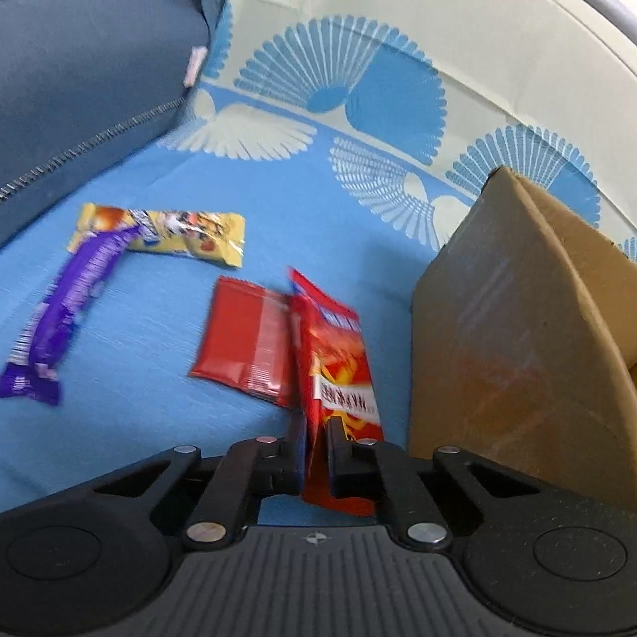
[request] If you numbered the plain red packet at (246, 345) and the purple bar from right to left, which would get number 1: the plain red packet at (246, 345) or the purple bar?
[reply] The plain red packet.
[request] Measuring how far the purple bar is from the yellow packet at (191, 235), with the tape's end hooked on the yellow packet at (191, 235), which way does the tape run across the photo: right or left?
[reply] Left.
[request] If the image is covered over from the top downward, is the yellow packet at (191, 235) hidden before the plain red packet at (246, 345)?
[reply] Yes.
